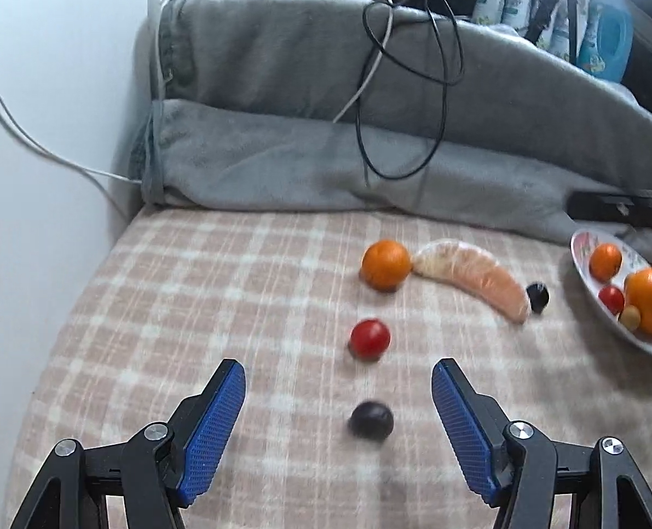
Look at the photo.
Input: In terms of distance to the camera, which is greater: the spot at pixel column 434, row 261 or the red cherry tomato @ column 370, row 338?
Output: the spot at pixel column 434, row 261
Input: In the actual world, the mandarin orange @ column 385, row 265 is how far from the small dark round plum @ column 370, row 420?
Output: approx. 115 millimetres
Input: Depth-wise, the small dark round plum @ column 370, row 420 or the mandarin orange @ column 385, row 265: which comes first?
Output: the small dark round plum
